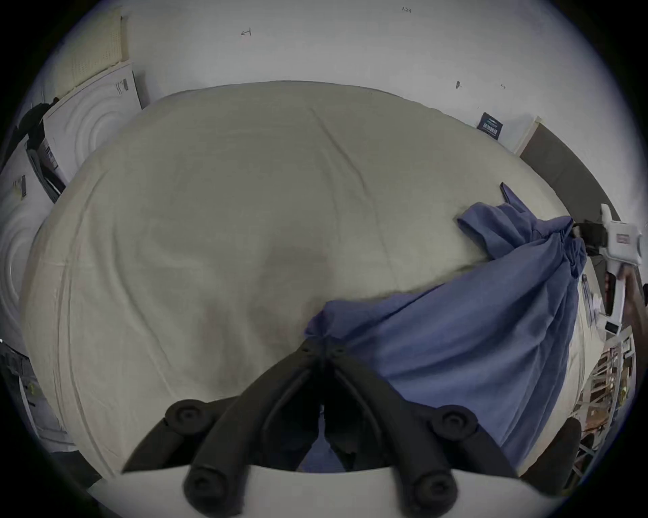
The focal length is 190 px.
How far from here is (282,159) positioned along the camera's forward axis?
18.6 centimetres

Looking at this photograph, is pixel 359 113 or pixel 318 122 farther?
pixel 359 113

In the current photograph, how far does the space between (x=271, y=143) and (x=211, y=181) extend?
0.09 m

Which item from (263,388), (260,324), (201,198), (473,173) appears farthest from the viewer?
(473,173)

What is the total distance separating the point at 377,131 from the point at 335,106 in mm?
146

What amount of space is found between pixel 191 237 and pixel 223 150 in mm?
135

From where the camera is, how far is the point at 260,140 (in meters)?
0.21

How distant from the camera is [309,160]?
0.19 metres

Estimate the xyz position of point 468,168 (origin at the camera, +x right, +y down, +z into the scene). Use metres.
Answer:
(0.263, -0.168, 0.259)

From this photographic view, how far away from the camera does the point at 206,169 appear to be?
0.558ft

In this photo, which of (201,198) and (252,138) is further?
(252,138)

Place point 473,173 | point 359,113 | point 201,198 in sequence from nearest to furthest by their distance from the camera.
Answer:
point 201,198, point 473,173, point 359,113

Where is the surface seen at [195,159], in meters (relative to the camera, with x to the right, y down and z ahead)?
(-0.159, -0.124, 0.180)

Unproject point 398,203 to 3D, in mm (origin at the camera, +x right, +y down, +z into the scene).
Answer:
(71, -54, 169)

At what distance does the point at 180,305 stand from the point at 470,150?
60.3cm

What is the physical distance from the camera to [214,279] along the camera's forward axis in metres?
0.12

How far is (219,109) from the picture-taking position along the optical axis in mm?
286

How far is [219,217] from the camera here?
14.0 centimetres

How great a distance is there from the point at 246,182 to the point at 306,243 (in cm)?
9.0

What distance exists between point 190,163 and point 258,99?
0.30m

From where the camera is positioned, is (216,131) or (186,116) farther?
(186,116)

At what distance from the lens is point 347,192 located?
0.17m

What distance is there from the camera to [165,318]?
0.318ft
